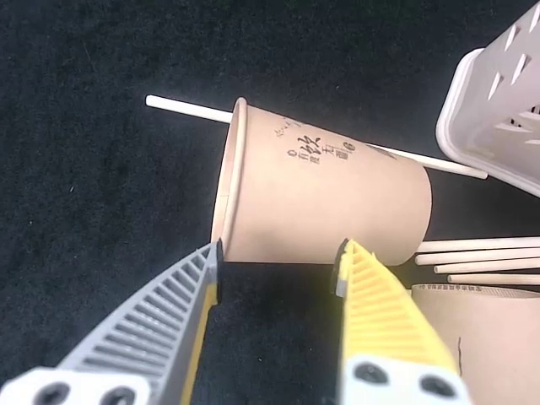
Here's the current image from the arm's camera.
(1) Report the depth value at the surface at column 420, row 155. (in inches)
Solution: 8.6 inches.
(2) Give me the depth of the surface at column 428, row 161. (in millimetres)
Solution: 217 millimetres.
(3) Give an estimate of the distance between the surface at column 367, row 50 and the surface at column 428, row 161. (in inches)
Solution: 3.0 inches.
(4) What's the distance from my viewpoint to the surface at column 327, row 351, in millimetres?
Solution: 203 millimetres.
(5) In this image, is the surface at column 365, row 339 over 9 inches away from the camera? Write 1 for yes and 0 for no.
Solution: 0
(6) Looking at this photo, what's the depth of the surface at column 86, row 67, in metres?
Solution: 0.226 metres.
